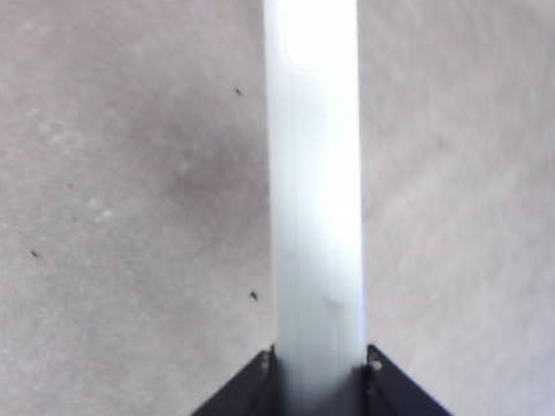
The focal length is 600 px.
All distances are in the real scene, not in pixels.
line length the spot at pixel [185, 151] to the spot at pixel [52, 237] ... 0.09 metres
the spot at pixel [427, 333] to the spot at pixel [553, 57] dist ... 0.18 metres
depth reading for the spot at pixel [427, 333] ... 0.31 metres
